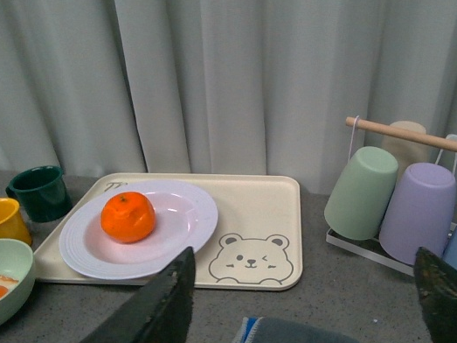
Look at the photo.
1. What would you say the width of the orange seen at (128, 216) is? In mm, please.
I'd put it at 76 mm.
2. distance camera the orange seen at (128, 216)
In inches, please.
It's roughly 19.4 in from the lens.
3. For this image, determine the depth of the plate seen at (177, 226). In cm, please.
Estimated at 55.2 cm.
